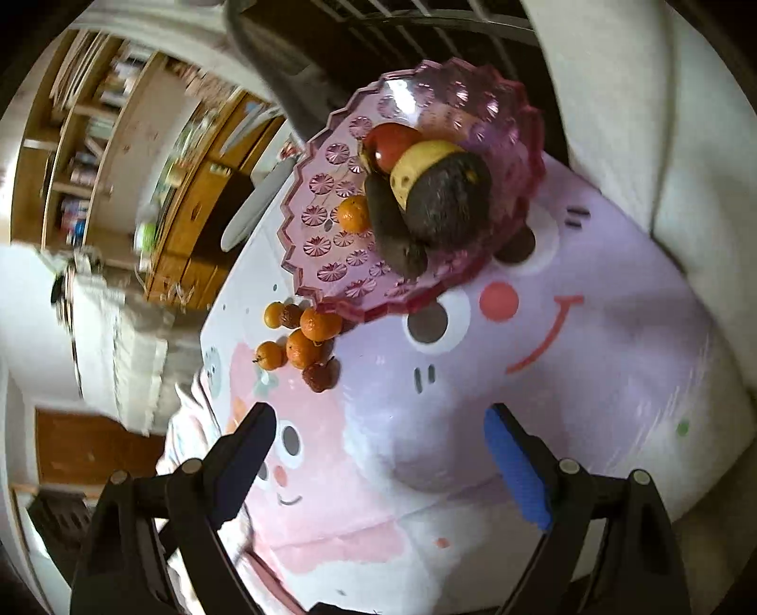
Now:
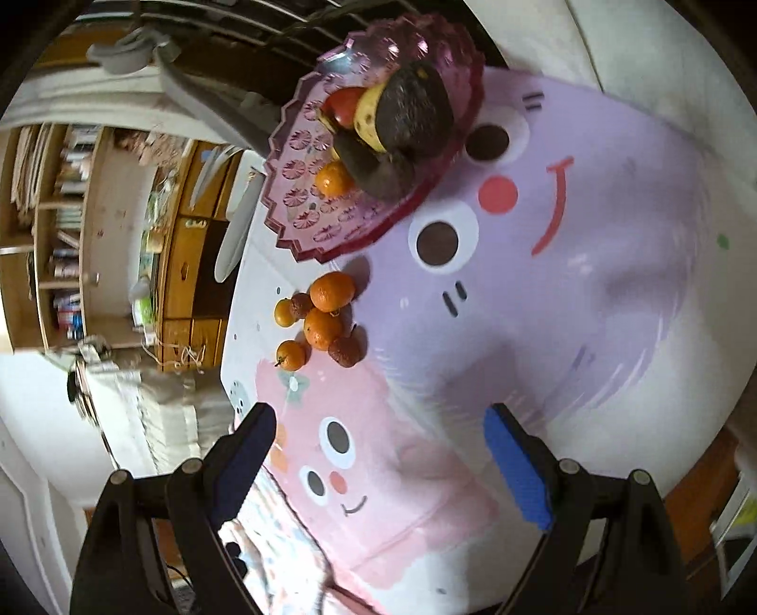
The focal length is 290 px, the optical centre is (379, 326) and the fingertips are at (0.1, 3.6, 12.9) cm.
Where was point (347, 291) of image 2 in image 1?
[334, 328]
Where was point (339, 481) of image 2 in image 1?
[281, 475]
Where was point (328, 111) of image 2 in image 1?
[370, 146]
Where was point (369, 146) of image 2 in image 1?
[398, 203]
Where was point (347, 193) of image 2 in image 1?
[363, 232]
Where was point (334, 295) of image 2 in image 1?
[321, 330]
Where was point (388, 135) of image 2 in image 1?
[414, 218]
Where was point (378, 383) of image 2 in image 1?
[338, 415]
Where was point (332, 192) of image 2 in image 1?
[349, 228]
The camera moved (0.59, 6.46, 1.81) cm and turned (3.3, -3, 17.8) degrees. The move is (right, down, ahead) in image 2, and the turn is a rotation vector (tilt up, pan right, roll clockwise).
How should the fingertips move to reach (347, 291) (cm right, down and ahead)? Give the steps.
Match in image 1: (334, 328)
Lens distortion: small
Corrected for the turn = (334, 328) rotated by (-3.3, 3, -17.8) degrees = (354, 356)
Shift in y = 356 - 291 = 65 px
Pixels from centre = 356 - 326 = 30 px
Depth = (focal length × move down - pixels from centre × move ahead) / shift = (290 × 6.46 - 30 × 1.81) / 65 = (1873.4 - 54.3) / 65 = 1819.1 / 65 = 28.0 cm
Right of the camera = (x - centre x) × depth / focal length = (347 - 379) × 28.0 / 290 = -3.1 cm
Down from the camera = (y - centre y) × depth / focal length = (291 - 326) × 28.0 / 290 = -3.4 cm
From the fingertips = (right, down, depth) - fingertips = (-3.1, -3.4, 28.0) - (0.1, 3.6, 12.9) = (-3.2, -7.0, 15.1) cm
Would closing now pinch that exact spot? no
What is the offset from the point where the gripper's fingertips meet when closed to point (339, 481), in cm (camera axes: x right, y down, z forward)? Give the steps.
Match in image 1: (281, 475)
Lens distortion: too large to triangulate
Depth ≈ 33.4 cm
Right of the camera ≈ -5.2 cm
Down from the camera ≈ 20.1 cm
From the fingertips = (right, down, depth) - fingertips = (-5.2, 20.1, 33.4) - (0.1, 3.6, 12.9) = (-5.3, 16.5, 20.5) cm
Would closing now pinch that exact spot? no
